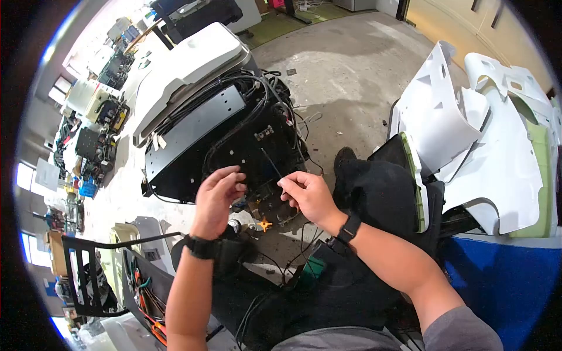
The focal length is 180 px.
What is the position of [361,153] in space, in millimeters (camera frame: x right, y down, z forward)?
(333, -158, 846)

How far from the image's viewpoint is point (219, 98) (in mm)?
304

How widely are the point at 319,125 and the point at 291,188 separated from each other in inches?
28.22

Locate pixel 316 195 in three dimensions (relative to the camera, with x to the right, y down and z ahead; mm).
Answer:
(37, 17, 296)

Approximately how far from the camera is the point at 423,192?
475 millimetres

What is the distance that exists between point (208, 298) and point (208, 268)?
66 millimetres

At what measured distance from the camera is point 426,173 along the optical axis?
21.61 inches

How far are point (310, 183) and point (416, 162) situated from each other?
43.0 centimetres

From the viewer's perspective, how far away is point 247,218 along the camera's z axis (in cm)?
88.1

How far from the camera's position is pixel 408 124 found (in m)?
0.602

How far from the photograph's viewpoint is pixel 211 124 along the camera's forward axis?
0.292 metres

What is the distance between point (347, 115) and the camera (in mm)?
910

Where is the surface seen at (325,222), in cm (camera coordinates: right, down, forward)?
(5.1, 6.2, 29.3)

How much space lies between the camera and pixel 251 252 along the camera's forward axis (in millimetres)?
798

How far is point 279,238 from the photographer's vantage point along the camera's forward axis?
0.814 m
